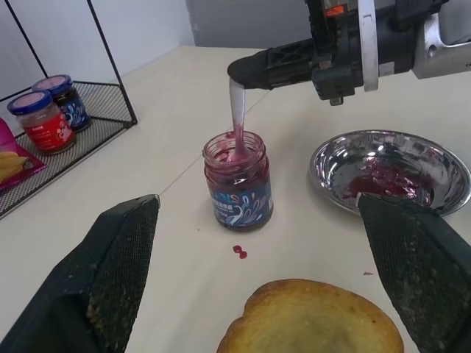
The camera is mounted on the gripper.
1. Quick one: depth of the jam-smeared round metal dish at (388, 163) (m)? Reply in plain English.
Estimated at 0.306 m.
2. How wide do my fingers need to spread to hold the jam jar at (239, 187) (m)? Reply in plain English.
I'd estimate 0.053 m.
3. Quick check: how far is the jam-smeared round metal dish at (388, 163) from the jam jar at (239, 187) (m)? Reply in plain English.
Somewhere around 0.174 m.
